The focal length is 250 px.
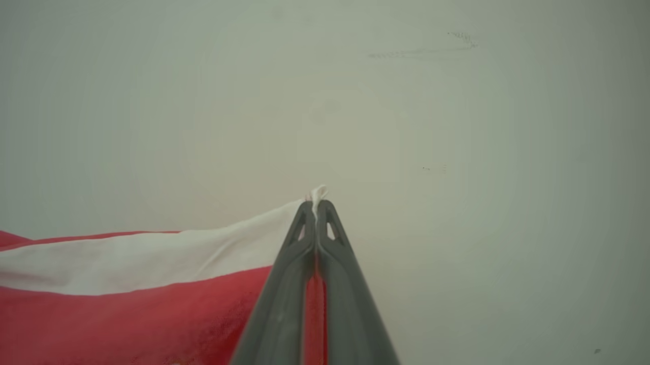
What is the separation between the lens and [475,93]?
0.798 feet

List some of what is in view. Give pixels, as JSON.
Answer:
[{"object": "garment", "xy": [126, 314]}, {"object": "band", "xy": [153, 259]}]

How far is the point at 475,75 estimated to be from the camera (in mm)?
244
